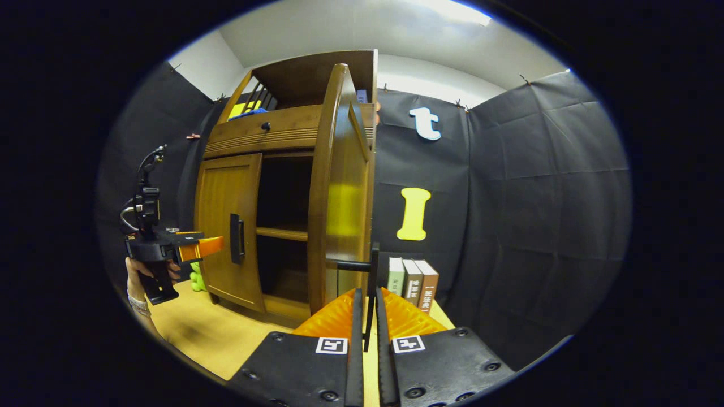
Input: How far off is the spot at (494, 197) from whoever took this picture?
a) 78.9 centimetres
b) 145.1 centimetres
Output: a
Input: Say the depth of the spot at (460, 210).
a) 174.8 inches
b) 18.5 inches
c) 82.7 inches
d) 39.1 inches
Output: d
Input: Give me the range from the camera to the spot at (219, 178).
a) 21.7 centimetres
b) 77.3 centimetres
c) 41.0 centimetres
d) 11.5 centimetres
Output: c
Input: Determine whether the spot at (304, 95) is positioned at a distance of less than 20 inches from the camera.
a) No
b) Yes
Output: a
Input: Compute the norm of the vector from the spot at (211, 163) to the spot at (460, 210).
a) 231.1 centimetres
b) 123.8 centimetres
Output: b
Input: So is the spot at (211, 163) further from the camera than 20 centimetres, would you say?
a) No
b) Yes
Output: b
